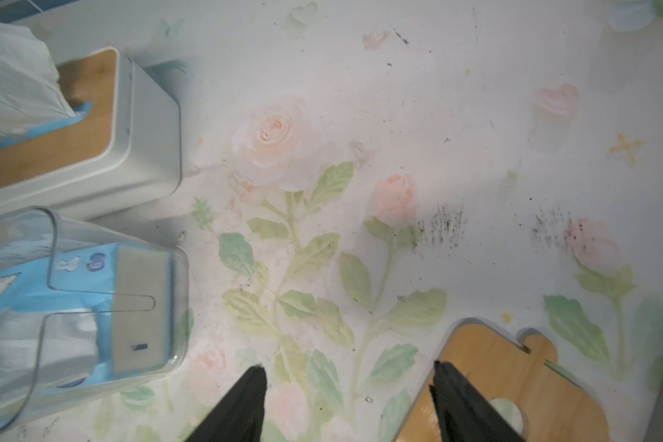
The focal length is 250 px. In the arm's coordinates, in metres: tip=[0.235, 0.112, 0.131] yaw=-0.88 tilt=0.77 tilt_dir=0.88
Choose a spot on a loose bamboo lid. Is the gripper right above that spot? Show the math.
Loose bamboo lid: pixel (523, 386)
Where the gripper would land: (371, 339)
Gap right in the image ≈ 0.111 m
Gap up in the image ≈ -0.027 m
Image right, in the arm's axes = (cos(yaw), sin(yaw)) = (cos(-0.88), sin(-0.88)) = (0.637, -0.771)
Image up, in the arm's axes = (-sin(yaw), cos(yaw)) = (0.771, 0.637)
Move = gap right × image right + gap up × image up = 0.111 × (0.637, -0.771) + (-0.027) × (0.771, 0.637) = (0.050, -0.103) m
Goal = tip + move = (0.235, 0.112) + (0.050, -0.103) = (0.285, 0.009) m
Length of the move = √(0.050² + (-0.103)²) = 0.114 m
Lined up (within 0.02 m)? 0.114 ≥ 0.02, so no
